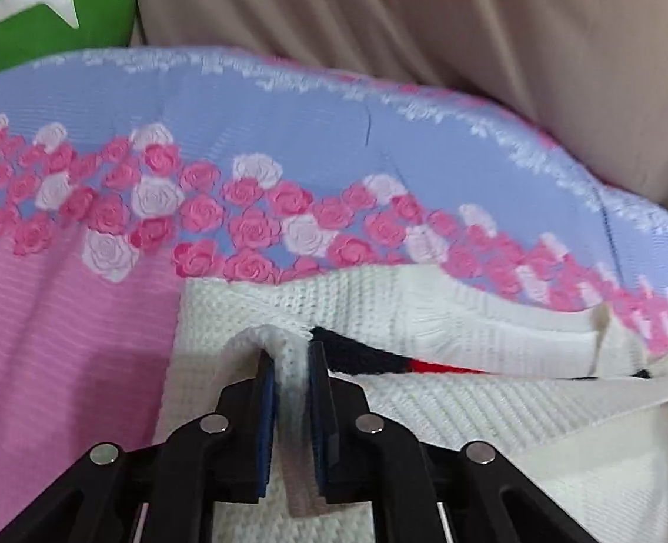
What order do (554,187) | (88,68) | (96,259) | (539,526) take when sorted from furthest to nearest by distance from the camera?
(554,187)
(88,68)
(96,259)
(539,526)

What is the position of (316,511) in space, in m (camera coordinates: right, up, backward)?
(-0.004, -0.082, -0.104)

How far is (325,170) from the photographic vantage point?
27.4 cm

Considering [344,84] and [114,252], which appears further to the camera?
[344,84]

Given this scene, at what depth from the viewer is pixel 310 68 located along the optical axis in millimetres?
420

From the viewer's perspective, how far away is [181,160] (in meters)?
0.235

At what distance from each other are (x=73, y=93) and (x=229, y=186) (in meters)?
0.208

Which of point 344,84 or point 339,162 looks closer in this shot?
point 339,162

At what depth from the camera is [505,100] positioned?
0.441 m

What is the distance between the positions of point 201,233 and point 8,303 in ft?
0.424

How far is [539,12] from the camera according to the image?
29.7cm

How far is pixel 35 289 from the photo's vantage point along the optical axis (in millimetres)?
150

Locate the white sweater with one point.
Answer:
(498,419)

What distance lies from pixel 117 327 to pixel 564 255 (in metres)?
0.376

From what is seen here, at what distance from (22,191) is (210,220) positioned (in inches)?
6.08

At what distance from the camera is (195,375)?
13.1 cm

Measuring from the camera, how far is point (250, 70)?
0.317 metres

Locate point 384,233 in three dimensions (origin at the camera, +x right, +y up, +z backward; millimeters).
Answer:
(36, 27, -254)
